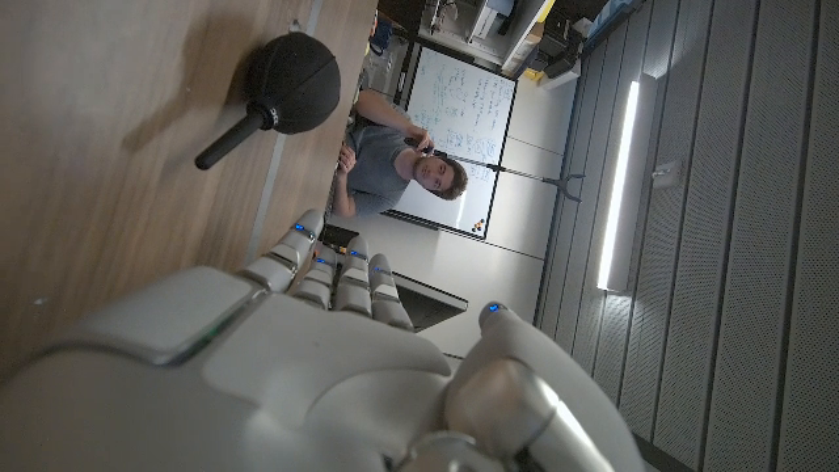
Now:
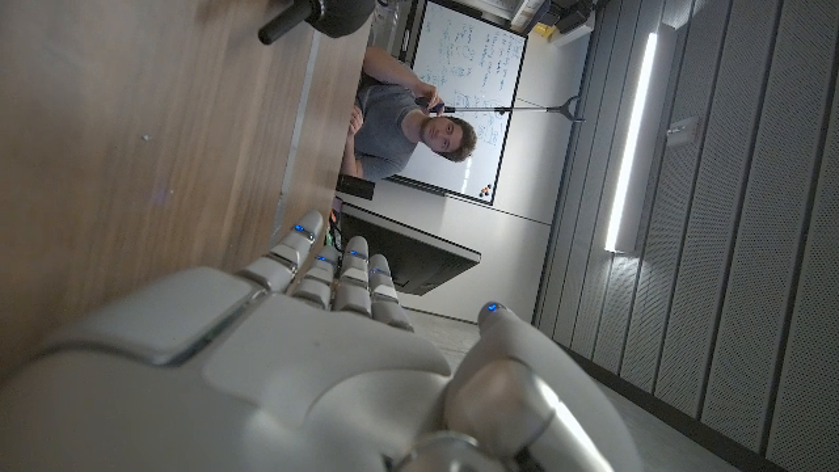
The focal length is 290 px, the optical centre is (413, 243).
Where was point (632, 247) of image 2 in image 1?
[624, 286]
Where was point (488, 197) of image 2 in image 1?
[481, 232]
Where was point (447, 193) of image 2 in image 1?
[440, 227]
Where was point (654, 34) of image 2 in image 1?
[636, 83]
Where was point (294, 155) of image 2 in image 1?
[258, 233]
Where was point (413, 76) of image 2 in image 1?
[405, 119]
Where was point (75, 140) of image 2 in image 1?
out of view
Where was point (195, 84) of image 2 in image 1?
[115, 222]
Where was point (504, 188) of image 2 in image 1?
[496, 223]
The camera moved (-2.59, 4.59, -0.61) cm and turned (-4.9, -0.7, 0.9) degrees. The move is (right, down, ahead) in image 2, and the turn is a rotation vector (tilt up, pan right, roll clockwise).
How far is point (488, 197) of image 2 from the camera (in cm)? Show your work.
Match in image 1: (481, 232)
Lens distortion: small
With the camera's turn undone = (481, 232) rotated by (4.9, 0.7, -0.9) degrees = (485, 206)
Disparity in y = 206 − 197 = 9 px, too small to triangulate
Depth by eye ≈ 210.9 cm
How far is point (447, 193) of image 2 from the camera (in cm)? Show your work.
Match in image 1: (440, 227)
Lens distortion: small
With the camera's turn undone = (440, 227) rotated by (4.9, 0.7, -0.9) degrees = (443, 201)
Disparity in y = 201 − 193 = 8 px, too small to triangulate
Depth by eye ≈ 208.3 cm
